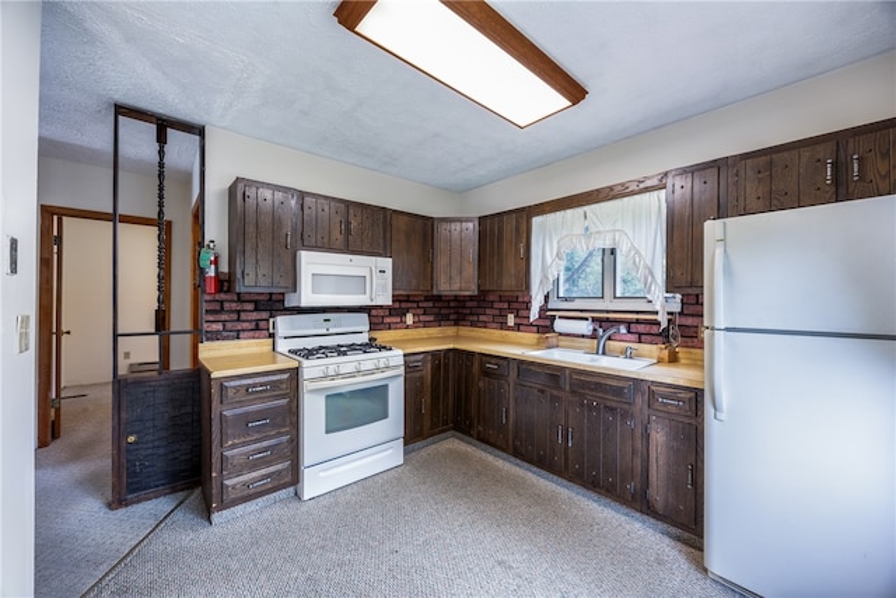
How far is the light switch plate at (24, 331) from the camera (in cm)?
124.8
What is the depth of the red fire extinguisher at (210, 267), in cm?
255.5
